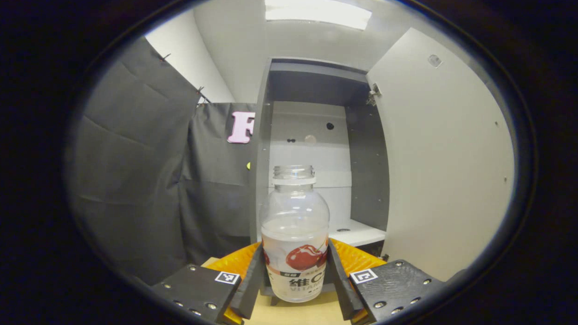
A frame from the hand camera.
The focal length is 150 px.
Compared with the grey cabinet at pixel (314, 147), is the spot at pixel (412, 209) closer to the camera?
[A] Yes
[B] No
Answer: A
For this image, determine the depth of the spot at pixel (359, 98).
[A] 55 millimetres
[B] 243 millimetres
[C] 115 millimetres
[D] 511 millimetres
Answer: D
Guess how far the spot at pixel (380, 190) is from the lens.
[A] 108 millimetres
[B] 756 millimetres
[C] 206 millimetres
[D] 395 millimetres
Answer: D
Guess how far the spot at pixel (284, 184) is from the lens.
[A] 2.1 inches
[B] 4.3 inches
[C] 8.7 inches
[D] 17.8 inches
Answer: B
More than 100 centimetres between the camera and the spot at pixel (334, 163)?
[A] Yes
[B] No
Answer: B
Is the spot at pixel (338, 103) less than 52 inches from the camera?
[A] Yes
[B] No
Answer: A
